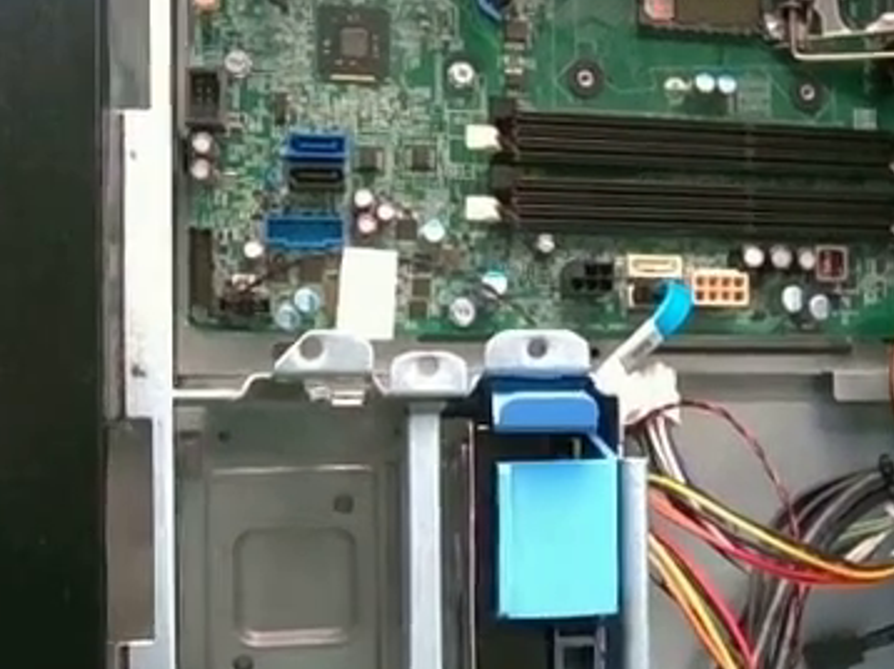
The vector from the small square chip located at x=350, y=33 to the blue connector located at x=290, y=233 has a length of 63 mm.
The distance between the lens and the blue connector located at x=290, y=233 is 288 mm.
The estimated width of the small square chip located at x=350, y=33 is 21 mm.
